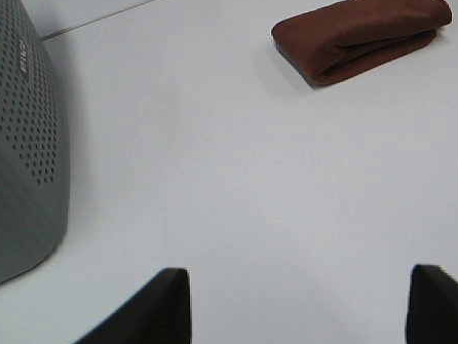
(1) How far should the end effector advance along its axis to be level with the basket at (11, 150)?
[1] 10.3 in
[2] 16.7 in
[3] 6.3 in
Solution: [1] 10.3 in
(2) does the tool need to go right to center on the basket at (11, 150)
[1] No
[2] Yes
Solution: [1] No
